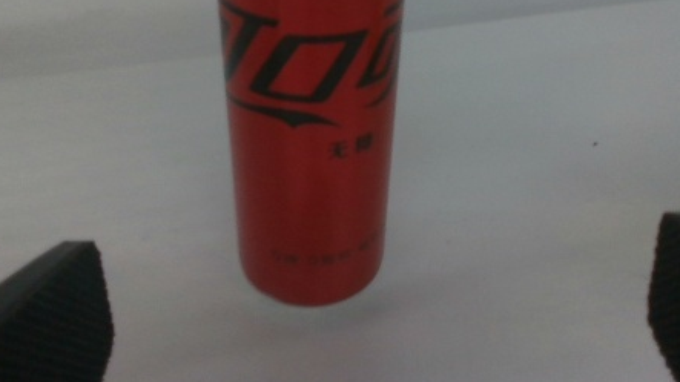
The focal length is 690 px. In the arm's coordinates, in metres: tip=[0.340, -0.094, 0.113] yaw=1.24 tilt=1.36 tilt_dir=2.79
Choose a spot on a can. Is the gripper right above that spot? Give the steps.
Can: pixel (310, 85)
Spot straight below the gripper: below the picture
Offset right in the picture: about -0.013 m
Offset up in the picture: about 0.088 m
Picture right, in the arm's axes = (cos(yaw), sin(yaw)) = (cos(1.24), sin(1.24)) = (0.325, 0.946)
Picture up, in the arm's axes = (-sin(yaw), cos(yaw)) = (-0.946, 0.325)
Move = offset right * picture right + offset up * picture up = -0.013 * (0.325, 0.946) + 0.088 * (-0.946, 0.325) = (-0.087, 0.016) m
New position = tip + move = (0.340, -0.094) + (-0.087, 0.016) = (0.253, -0.078) m
Distance to move = sqrt((-0.087)^2 + 0.016^2) = 0.088 m
Lined up (within 0.02 m)? 0.088 >= 0.02, so no
